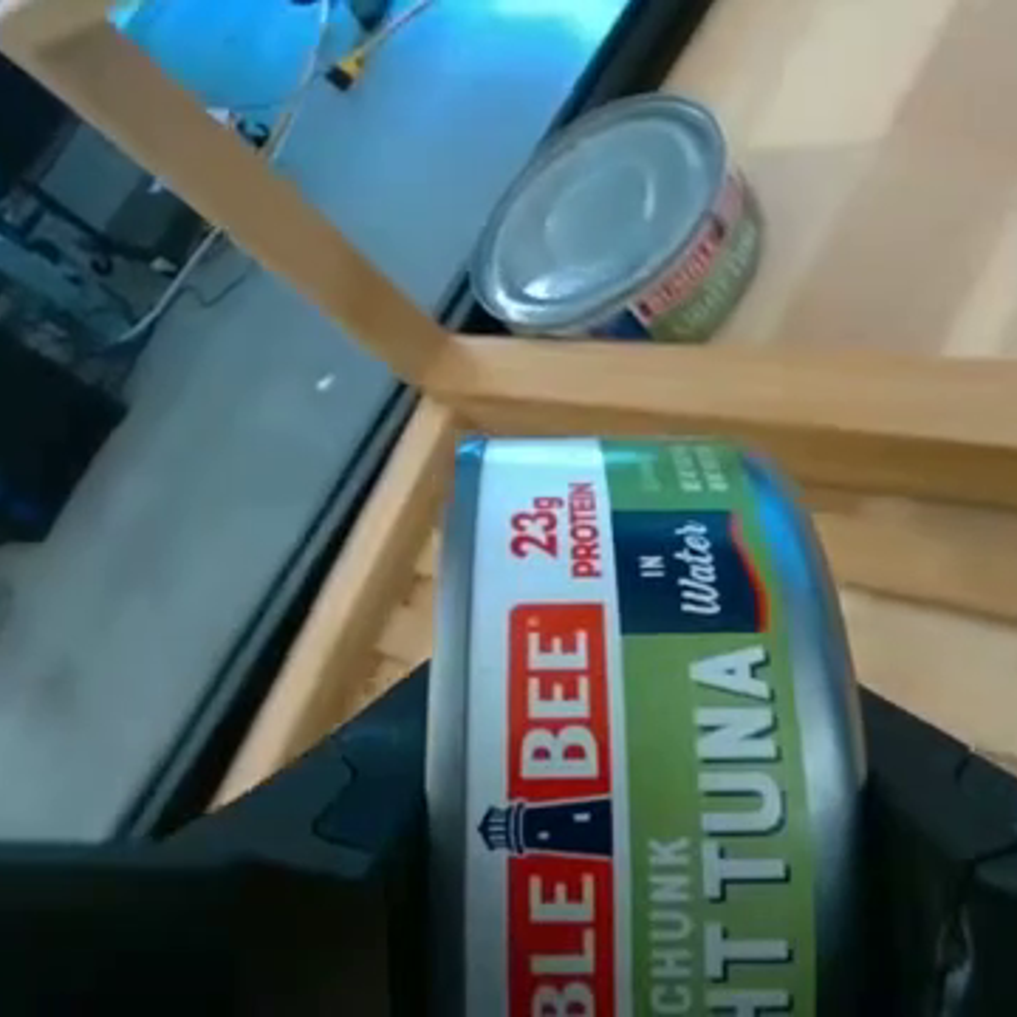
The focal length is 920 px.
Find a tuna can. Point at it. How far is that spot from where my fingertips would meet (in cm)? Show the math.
Where the fingertips would meet: pixel (615, 676), depth ≈ 11.0 cm
Tuna can: pixel (651, 750), depth ≈ 7.0 cm
Forward = object depth - fingertip depth = 7.0 - 11.0 = -4.0 cm
Right of the fingertips ≈ -0.1 cm
Down from the fingertips ≈ -0.1 cm
Straight-line distance = √(forward² + right² + down²) = √((-4.0)² + (-0.1)² + (-0.1)²) = 4.0 cm
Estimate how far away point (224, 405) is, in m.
2.141
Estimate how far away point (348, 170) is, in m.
2.329
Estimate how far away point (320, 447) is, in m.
1.834
